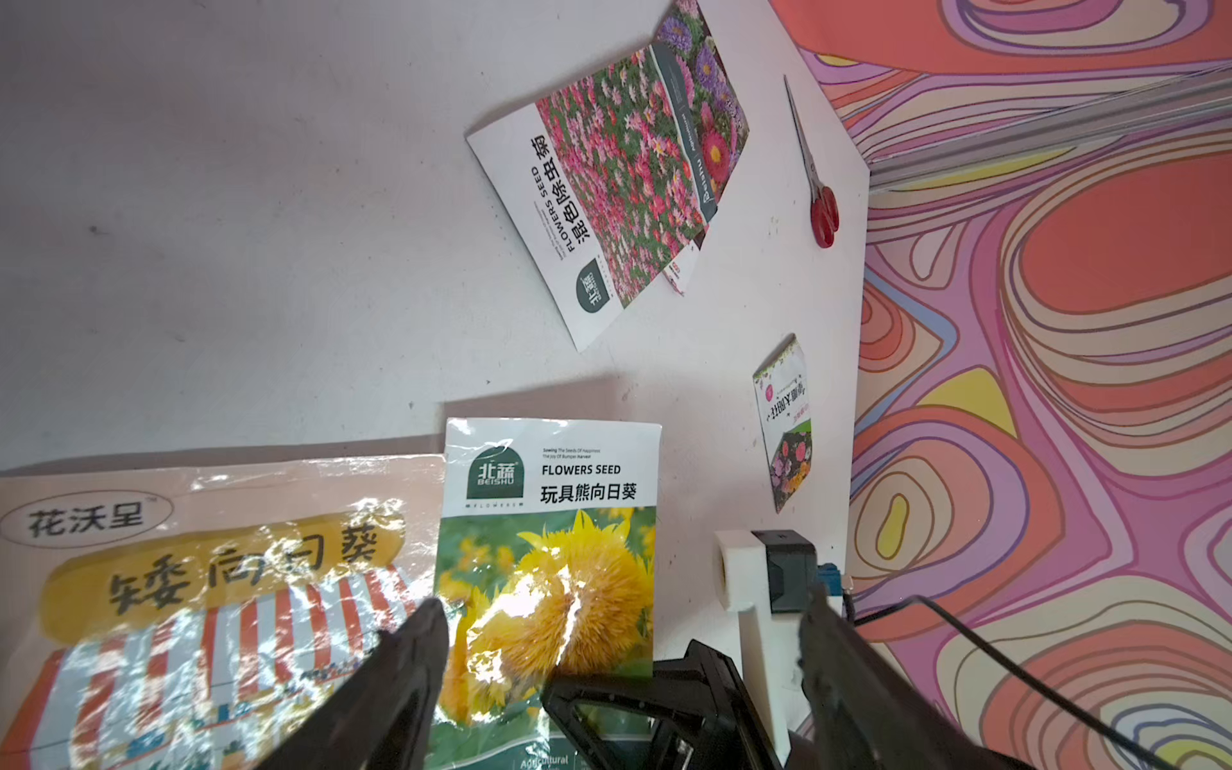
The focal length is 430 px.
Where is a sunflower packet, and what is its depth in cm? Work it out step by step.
Pixel: (554, 520)
Endpoints: (433, 591), (652, 598)
Size in the image = sqrt((652 - 433)**2 + (598 - 591)**2) = 219 px
Actual size ~ 10.9 cm
Distance from the camera = focal length * actual size / size in the image = 430 * 10.9 / 219 = 21.4 cm
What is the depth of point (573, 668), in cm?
21.9
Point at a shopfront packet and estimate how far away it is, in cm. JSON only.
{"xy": [221, 572], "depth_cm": 13.7}
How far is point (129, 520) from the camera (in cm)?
12.3
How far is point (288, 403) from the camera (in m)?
0.149
